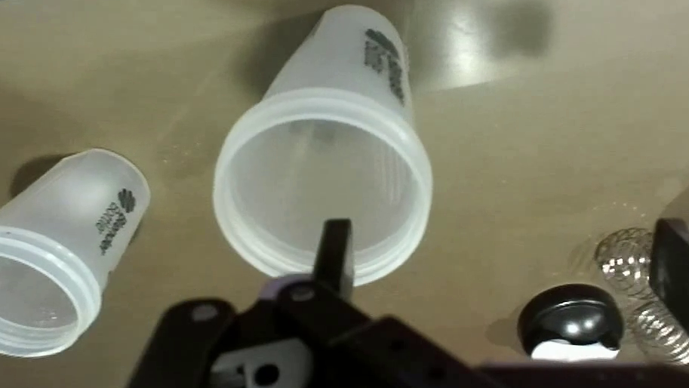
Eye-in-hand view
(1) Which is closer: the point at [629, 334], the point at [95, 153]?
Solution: The point at [95, 153].
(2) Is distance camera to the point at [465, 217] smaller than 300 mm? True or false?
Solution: False.
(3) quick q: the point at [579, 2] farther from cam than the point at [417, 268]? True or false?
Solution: False.
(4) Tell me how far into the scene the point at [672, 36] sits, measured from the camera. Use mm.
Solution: Approx. 359 mm.
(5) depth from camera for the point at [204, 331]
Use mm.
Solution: Approx. 105 mm.
